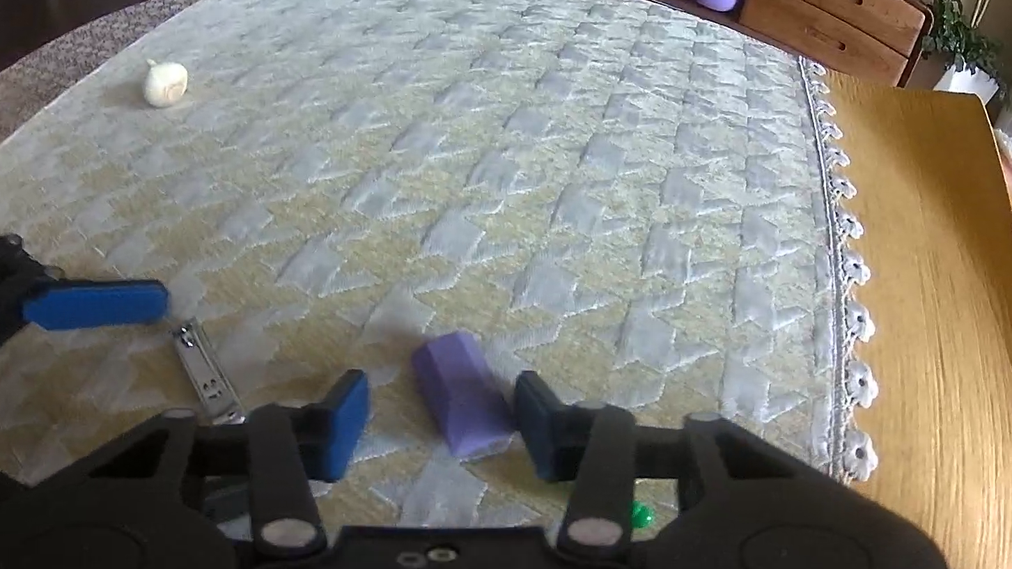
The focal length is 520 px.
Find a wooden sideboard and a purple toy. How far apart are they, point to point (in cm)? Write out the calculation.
Wooden sideboard: at (820, 3), depth ~ 95.5 cm
Purple toy: at (472, 414), depth ~ 14.6 cm
Offset across the image ~ 120.4 cm
Depth offset = 95.5 - 14.6 = 80.9 cm
Distance = sqrt(offset across the image**2 + depth offset**2) = sqrt(120.4**2 + 80.9**2) = 145.1 cm
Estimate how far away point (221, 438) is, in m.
0.08
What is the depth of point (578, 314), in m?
0.19
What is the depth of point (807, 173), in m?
0.25
